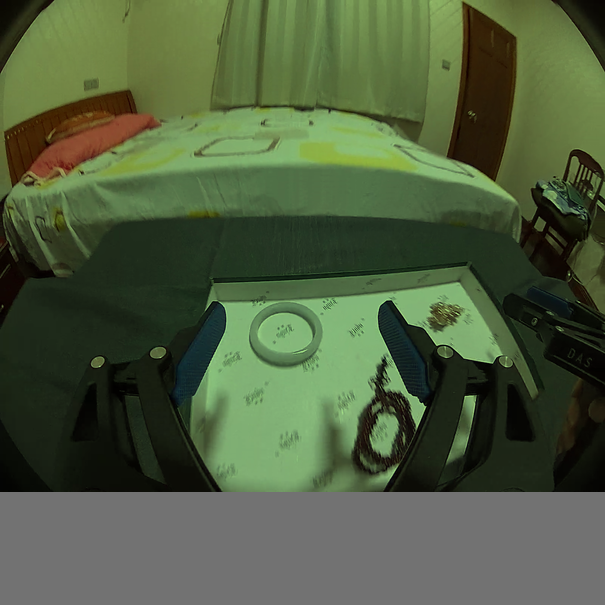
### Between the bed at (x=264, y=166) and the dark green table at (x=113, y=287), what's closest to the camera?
the dark green table

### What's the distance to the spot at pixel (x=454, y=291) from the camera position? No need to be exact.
approx. 0.26 m

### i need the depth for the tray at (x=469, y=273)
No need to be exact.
approx. 0.26 m

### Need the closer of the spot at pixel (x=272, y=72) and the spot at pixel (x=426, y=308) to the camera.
the spot at pixel (x=426, y=308)

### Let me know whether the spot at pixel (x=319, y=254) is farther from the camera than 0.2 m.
yes

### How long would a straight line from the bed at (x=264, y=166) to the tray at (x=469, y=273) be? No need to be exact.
approx. 0.39 m

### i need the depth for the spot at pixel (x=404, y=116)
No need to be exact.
approx. 1.52 m

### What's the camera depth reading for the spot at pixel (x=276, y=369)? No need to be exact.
approx. 0.19 m

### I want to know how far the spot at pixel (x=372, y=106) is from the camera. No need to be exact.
approx. 1.47 m

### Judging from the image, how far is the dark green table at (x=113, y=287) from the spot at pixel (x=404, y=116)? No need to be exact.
approx. 1.98 m

